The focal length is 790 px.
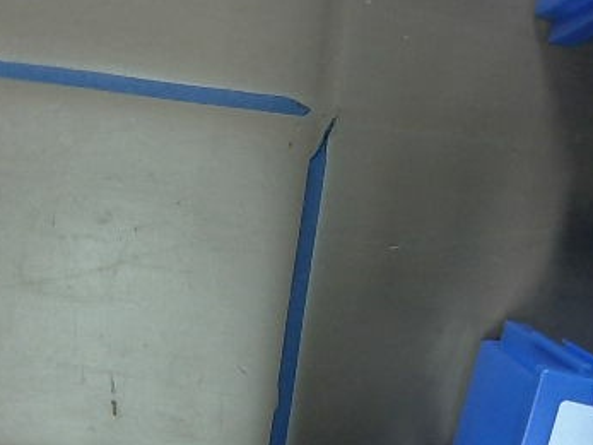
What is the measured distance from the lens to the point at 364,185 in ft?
1.539

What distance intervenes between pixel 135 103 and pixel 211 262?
0.340ft

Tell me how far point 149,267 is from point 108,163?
66 mm

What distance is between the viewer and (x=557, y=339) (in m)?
0.475

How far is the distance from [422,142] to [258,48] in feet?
0.362

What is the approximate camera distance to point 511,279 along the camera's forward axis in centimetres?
47.3

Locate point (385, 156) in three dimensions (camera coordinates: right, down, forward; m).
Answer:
(0.052, -0.038, 0.468)

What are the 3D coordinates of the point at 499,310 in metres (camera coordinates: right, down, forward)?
(0.121, 0.053, 0.475)

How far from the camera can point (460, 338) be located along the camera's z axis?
475 millimetres

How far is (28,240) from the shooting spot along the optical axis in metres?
0.469

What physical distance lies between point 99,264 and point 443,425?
0.752ft

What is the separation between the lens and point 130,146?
0.466 m

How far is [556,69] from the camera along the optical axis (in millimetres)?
466

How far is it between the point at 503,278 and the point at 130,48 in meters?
0.257

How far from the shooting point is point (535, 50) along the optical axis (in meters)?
0.465

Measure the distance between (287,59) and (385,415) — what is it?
220 mm

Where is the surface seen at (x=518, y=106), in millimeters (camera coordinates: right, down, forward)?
(129, -67, 467)

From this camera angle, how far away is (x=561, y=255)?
1.551 ft
